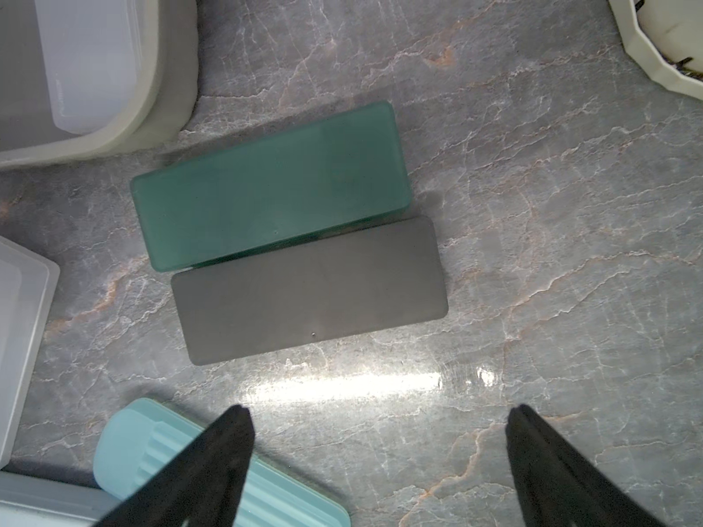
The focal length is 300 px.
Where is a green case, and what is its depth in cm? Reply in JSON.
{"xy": [249, 198], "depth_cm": 20.1}
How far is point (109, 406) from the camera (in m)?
0.256
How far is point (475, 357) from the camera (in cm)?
22.7
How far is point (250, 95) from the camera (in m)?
0.222
